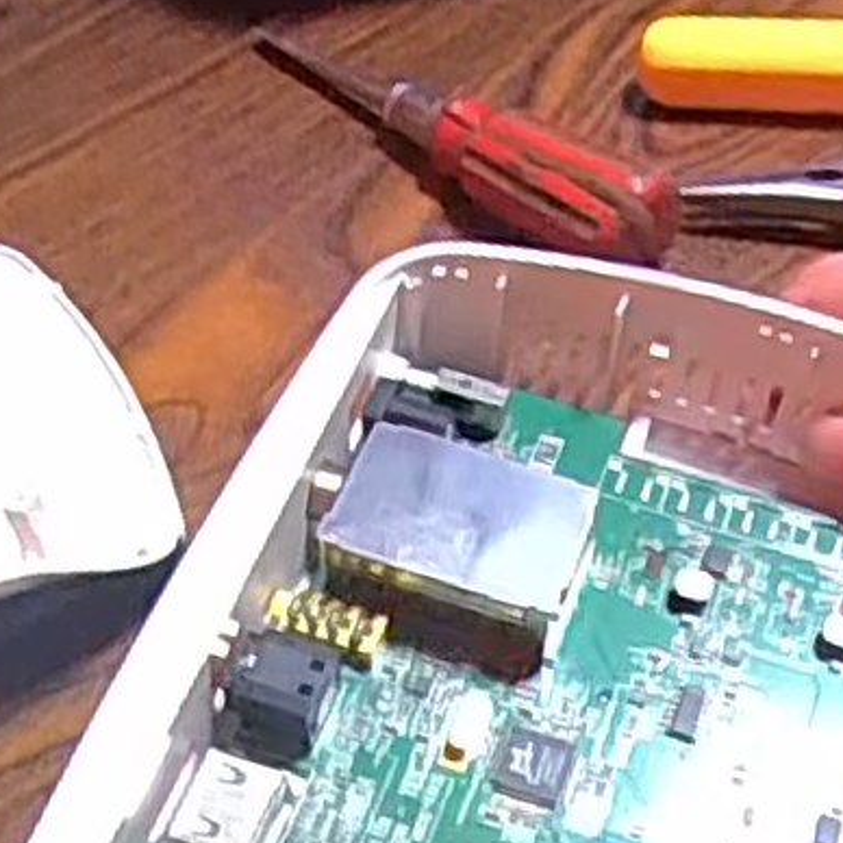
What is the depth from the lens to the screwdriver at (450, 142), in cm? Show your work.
Edges: (251, 43), (680, 225)
Physical span across the line of sight ~ 10.7 cm
Span in the image = sqrt((680 - 251)**2 + (225 - 43)**2) = 466 px
Focal length ~ 1450 px
Distance = focal length * physical span / span in the image = 1450 * 10.7 / 466 = 33.3 cm
